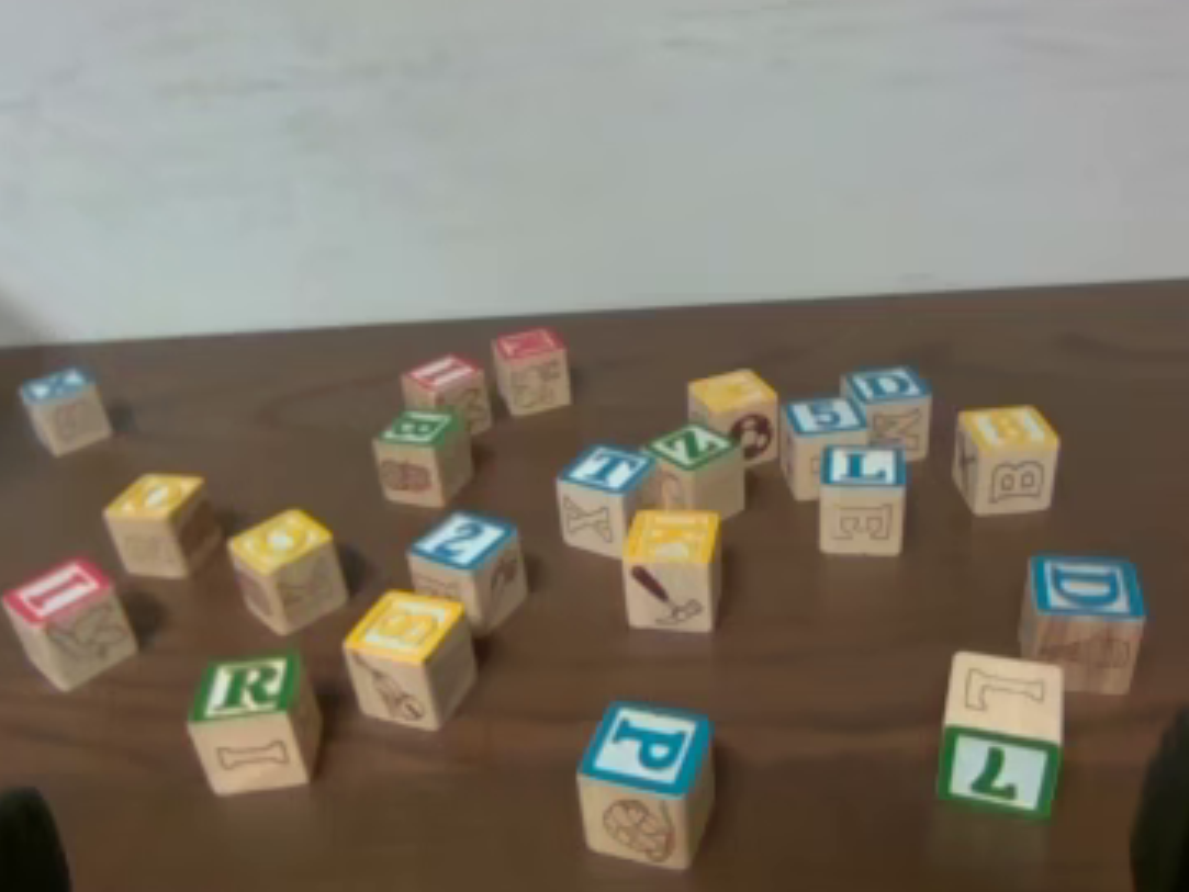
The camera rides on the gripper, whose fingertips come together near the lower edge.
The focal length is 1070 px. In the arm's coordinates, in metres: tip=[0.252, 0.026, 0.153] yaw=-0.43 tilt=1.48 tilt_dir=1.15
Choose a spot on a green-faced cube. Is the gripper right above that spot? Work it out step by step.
Green-faced cube: at (255, 725)
Going straight down, the gripper lands: below the image
Error right in the image: about -0.117 m
Error up in the image: about 0.173 m
Image right, in the arm's axes = (cos(yaw), sin(yaw)) = (cos(-0.43), sin(-0.43)) = (0.909, -0.417)
Image up, in the arm's axes = (-sin(yaw), cos(yaw)) = (0.417, 0.909)
Move = error right * image right + error up * image up = -0.117 * (0.909, -0.417) + 0.173 * (0.417, 0.909) = (-0.034, 0.206) m
Target = tip + move = (0.252, 0.026) + (-0.034, 0.206) = (0.218, 0.232) m
Distance to move = sqrt((-0.034)^2 + 0.206^2) = 0.209 m
Lined up (within 0.02 m)? 0.209 >= 0.02, so no
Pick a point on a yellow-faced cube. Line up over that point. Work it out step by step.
Yellow-faced cube: at (410, 643)
Going straight down, the gripper lands: below the image
Error right in the image: about -0.073 m
Error up in the image: about 0.199 m
Image right, in the arm's axes = (cos(yaw), sin(yaw)) = (cos(-0.43), sin(-0.43)) = (0.909, -0.417)
Image up, in the arm's axes = (-sin(yaw), cos(yaw)) = (0.417, 0.909)
Move = error right * image right + error up * image up = -0.073 * (0.909, -0.417) + 0.199 * (0.417, 0.909) = (0.017, 0.211) m
Target = tip + move = (0.252, 0.026) + (0.017, 0.211) = (0.269, 0.237) m
Distance to move = sqrt(0.017^2 + 0.211^2) = 0.212 m
Lined up already (within 0.02 m)? 0.212 >= 0.02, so no
